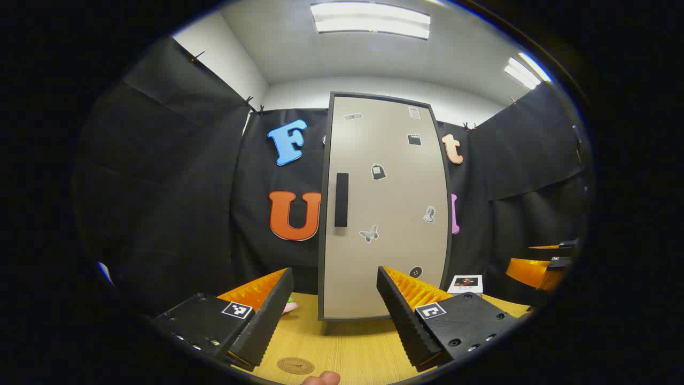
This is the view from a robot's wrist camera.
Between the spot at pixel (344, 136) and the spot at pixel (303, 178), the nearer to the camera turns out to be the spot at pixel (344, 136).
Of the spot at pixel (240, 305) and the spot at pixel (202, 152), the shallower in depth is the spot at pixel (240, 305).
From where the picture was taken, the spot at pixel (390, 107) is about 50 cm away.
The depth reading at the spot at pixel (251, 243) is 81 cm.
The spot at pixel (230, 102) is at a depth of 74 cm.
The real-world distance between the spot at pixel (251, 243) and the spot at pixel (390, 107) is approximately 97 cm.
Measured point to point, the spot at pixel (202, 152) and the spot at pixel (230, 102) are 40 cm apart.
